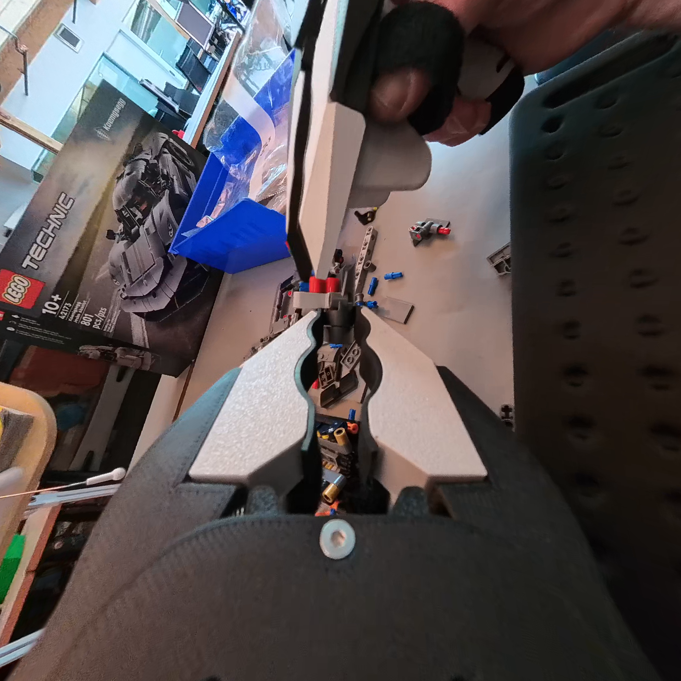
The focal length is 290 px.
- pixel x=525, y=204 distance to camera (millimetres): 164
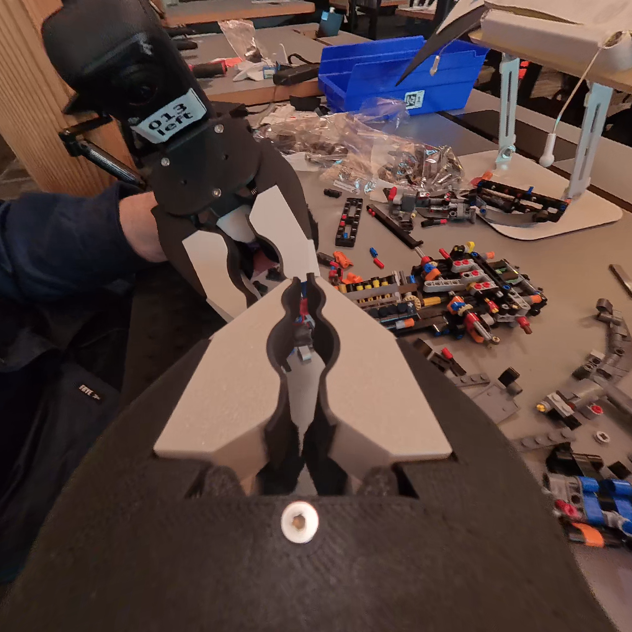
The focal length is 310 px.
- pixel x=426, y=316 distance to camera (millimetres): 285
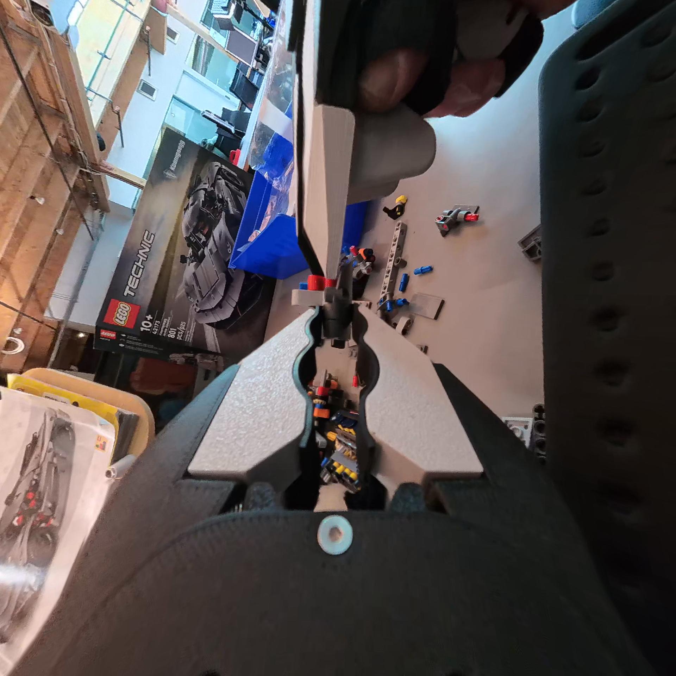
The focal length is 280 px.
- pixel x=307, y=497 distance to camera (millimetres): 247
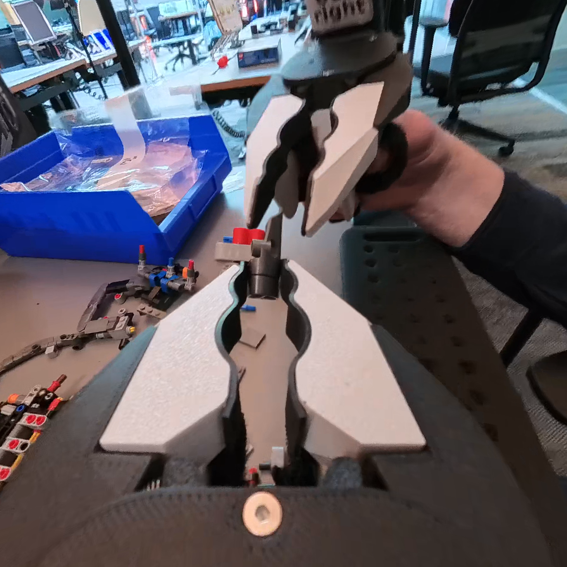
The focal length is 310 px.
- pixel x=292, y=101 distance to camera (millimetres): 197
